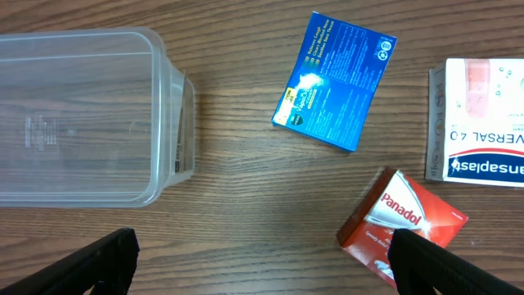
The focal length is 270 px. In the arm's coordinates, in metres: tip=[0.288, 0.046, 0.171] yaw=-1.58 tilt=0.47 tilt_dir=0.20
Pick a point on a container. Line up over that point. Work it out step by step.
Container: at (97, 105)
Going straight down, the gripper lands at: (278, 185)
Offset right in the picture ≈ -0.211 m
Offset up in the picture ≈ 0.088 m
Picture right, in the arm's axes = (cos(yaw), sin(yaw)) = (cos(-1.58), sin(-1.58)) = (-0.009, -1.000)
Picture up, in the arm's axes = (-sin(yaw), cos(yaw)) = (1.000, -0.009)
Move = offset right × picture right + offset up × picture up = -0.211 × (-0.009, -1.000) + 0.088 × (1.000, -0.009) = (0.090, 0.210) m
Goal = tip + move = (0.288, 0.046) + (0.090, 0.210) = (0.378, 0.256) m
Distance to move = √(0.090² + 0.210²) = 0.228 m
Lined up before the move (within 0.02 m)? 0.228 ≥ 0.02, so no
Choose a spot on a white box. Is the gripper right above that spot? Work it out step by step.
White box: at (476, 136)
Going straight down, the gripper lands at: (278, 185)
Offset right in the picture ≈ 0.167 m
Offset up in the picture ≈ 0.049 m
Picture right, in the arm's axes = (cos(yaw), sin(yaw)) = (cos(-1.58), sin(-1.58)) = (-0.009, -1.000)
Picture up, in the arm's axes = (-sin(yaw), cos(yaw)) = (1.000, -0.009)
Move = offset right × picture right + offset up × picture up = 0.167 × (-0.009, -1.000) + 0.049 × (1.000, -0.009) = (0.047, -0.167) m
Goal = tip + move = (0.288, 0.046) + (0.047, -0.167) = (0.335, -0.121) m
Distance to move = √(0.047² + (-0.167)²) = 0.173 m
Lined up (within 0.02 m)? 0.173 ≥ 0.02, so no
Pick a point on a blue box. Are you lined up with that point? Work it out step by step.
Blue box: at (345, 56)
Going straight down, the gripper lands at: (278, 185)
Offset right in the picture ≈ 0.062 m
Offset up in the picture ≈ 0.124 m
Picture right, in the arm's axes = (cos(yaw), sin(yaw)) = (cos(-1.58), sin(-1.58)) = (-0.009, -1.000)
Picture up, in the arm's axes = (-sin(yaw), cos(yaw)) = (1.000, -0.009)
Move = offset right × picture right + offset up × picture up = 0.062 × (-0.009, -1.000) + 0.124 × (1.000, -0.009) = (0.123, -0.063) m
Goal = tip + move = (0.288, 0.046) + (0.123, -0.063) = (0.411, -0.017) m
Distance to move = √(0.123² + (-0.063)²) = 0.138 m
Lined up (within 0.02 m)? 0.138 ≥ 0.02, so no
